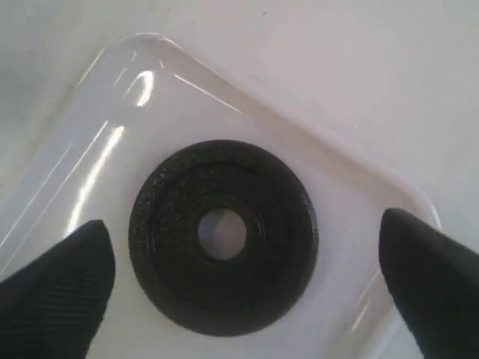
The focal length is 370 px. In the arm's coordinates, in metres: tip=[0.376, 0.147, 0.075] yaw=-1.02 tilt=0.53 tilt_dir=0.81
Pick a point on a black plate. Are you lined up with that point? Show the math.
Black plate: at (276, 254)
Where the gripper would land: (252, 247)
Error right in the image ≈ 0.011 m
Error up in the image ≈ -0.002 m
Image right, in the arm's axes = (cos(yaw), sin(yaw)) = (cos(-1.02), sin(-1.02)) = (0.523, -0.852)
Image up, in the arm's axes = (-sin(yaw), cos(yaw)) = (0.852, 0.523)
Move = error right × image right + error up × image up = 0.011 × (0.523, -0.852) + (-0.002) × (0.852, 0.523) = (0.004, -0.010) m
Target = tip + move = (0.376, 0.147) + (0.004, -0.010) = (0.380, 0.137) m
Distance to move = √(0.004² + (-0.010)²) = 0.011 m
Lined up (within 0.02 m)? 0.011 < 0.02, so yes
